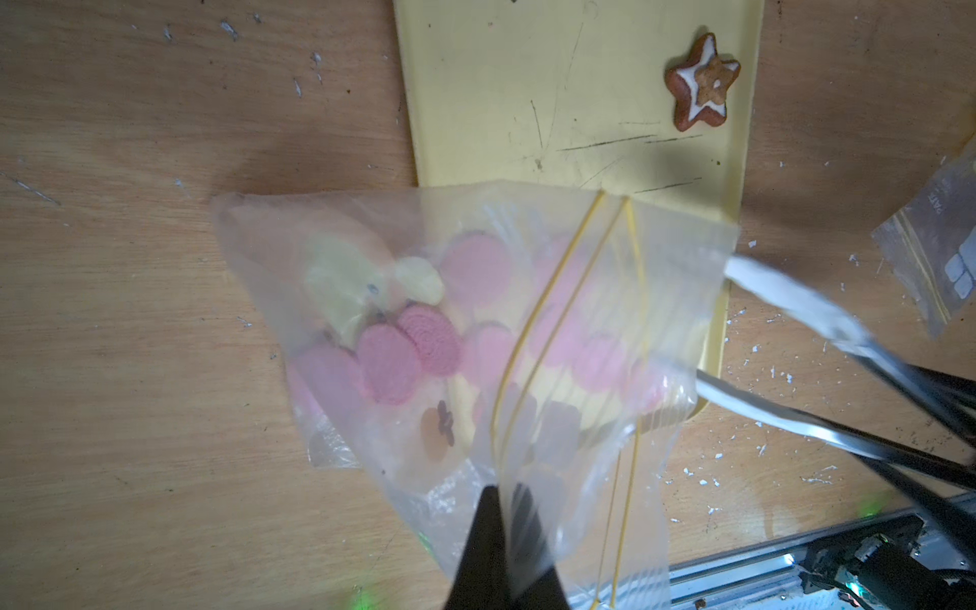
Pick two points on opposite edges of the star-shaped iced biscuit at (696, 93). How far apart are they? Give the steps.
True size ~ 5.0 cm
Edges: (674, 117), (730, 60)
Apparent size = sqrt((730 - 674)**2 + (117 - 60)**2) = 80 px
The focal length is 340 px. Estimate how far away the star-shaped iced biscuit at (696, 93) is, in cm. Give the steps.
Distance from the camera = focal length * true size / apparent size = 340 * 5.0 / 80 = 21.2 cm
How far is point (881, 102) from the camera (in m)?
0.275
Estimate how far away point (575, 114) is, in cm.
21.2
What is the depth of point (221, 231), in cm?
17.2
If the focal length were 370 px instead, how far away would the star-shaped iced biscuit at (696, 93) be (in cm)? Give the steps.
Distance from the camera = focal length * true size / apparent size = 370 * 5.0 / 80 = 23.1 cm
